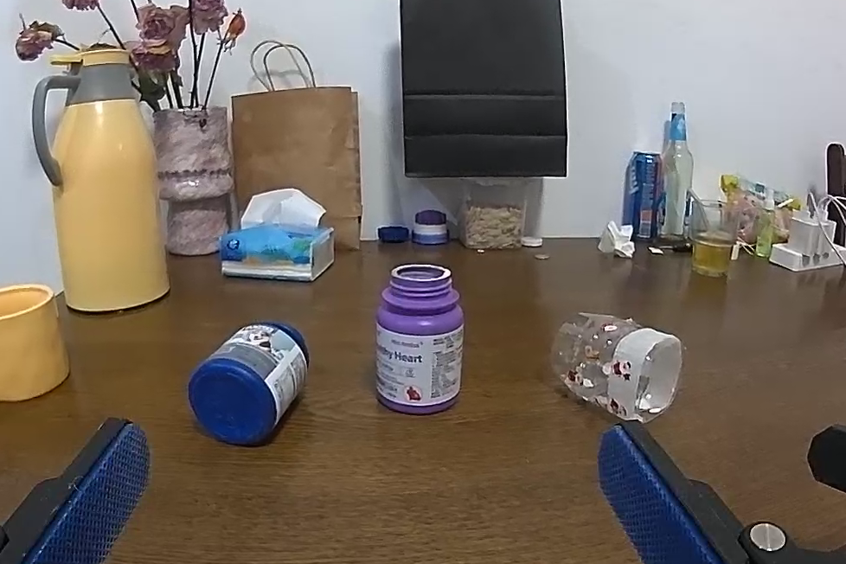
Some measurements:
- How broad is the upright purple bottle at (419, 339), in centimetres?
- approximately 6.2 cm
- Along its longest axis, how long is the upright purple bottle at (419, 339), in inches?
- approximately 4.3 in
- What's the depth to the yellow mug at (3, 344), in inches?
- approximately 14.0 in
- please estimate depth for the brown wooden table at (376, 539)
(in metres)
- approximately 0.255 m
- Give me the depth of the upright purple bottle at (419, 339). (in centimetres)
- approximately 36.1 cm
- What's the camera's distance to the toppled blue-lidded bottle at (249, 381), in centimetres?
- approximately 32.1 cm
